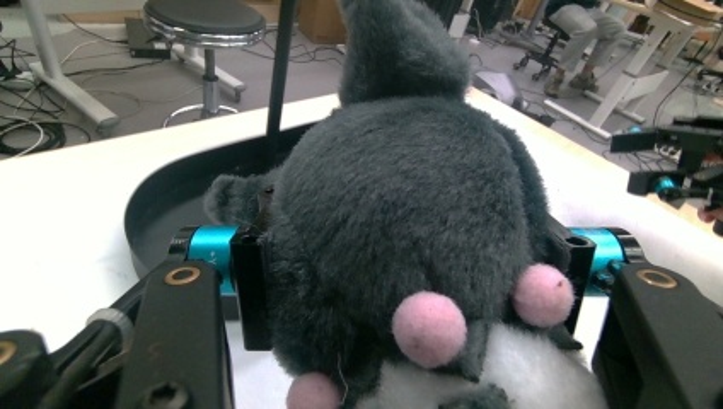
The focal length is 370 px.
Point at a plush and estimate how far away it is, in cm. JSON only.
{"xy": [420, 295], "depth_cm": 6.6}
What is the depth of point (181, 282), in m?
0.070
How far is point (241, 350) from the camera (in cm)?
22.8
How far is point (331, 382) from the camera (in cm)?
7.5
